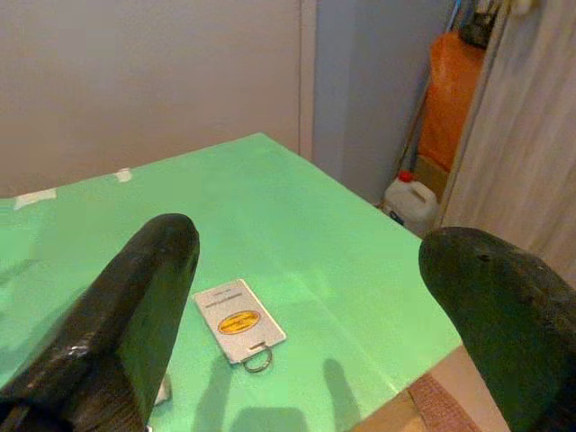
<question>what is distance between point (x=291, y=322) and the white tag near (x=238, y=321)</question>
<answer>4.3 centimeters</answer>
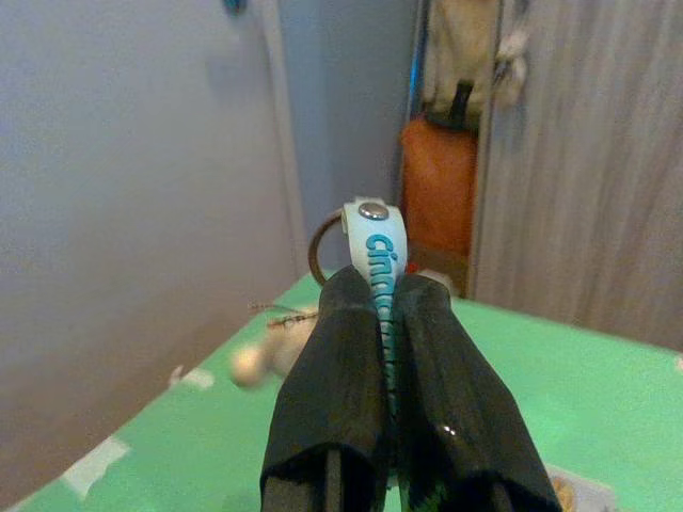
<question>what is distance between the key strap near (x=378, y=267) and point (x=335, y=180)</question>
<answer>90.7 centimeters</answer>
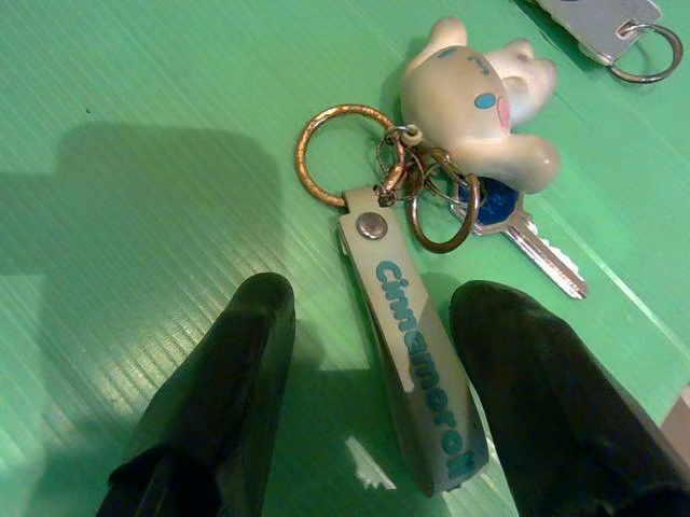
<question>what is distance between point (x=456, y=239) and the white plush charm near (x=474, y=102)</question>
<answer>3.2 centimeters</answer>
